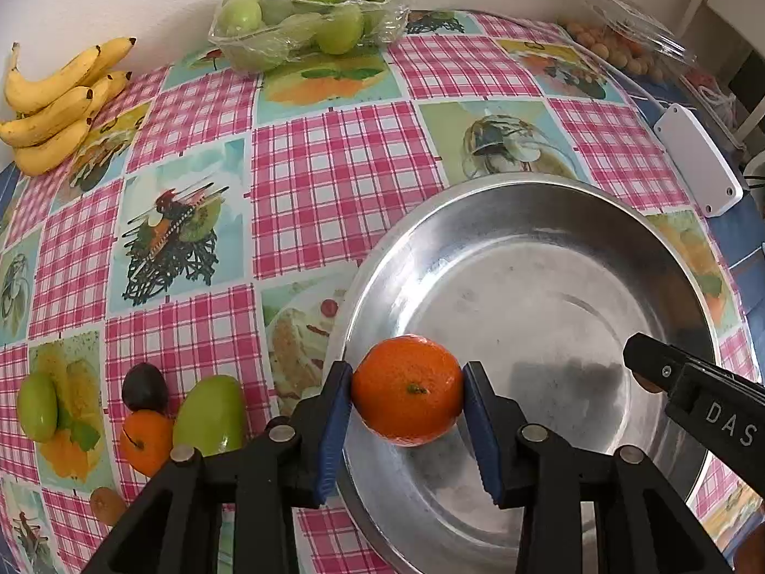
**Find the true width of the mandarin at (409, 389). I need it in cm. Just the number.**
3.7

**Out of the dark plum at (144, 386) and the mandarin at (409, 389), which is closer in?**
mandarin

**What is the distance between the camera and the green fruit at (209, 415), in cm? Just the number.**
12.1

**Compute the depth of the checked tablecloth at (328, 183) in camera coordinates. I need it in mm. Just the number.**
198

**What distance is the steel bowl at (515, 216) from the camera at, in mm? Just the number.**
180

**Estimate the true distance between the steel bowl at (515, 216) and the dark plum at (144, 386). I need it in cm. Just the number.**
22.3

